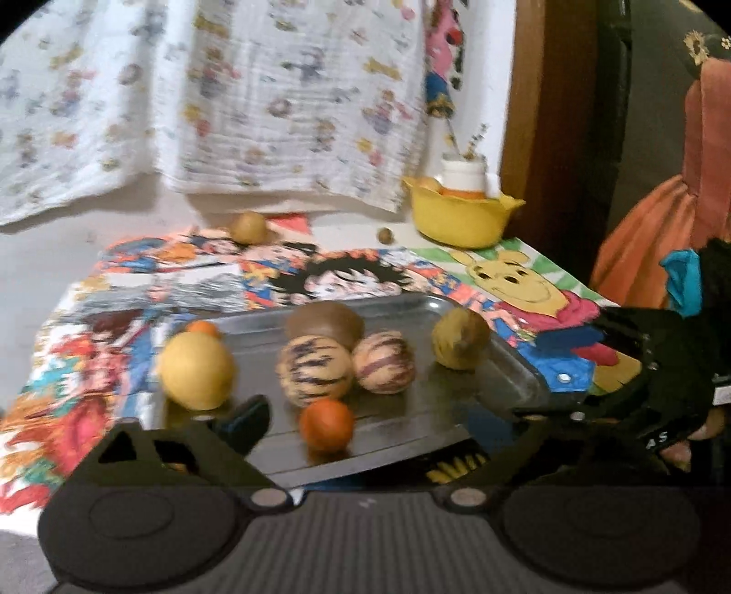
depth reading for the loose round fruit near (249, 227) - 491 mm
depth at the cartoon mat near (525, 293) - 452 mm
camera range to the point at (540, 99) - 488 mm
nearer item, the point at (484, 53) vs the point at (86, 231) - the point at (86, 231)
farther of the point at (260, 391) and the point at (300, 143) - the point at (300, 143)
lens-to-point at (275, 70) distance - 420 mm
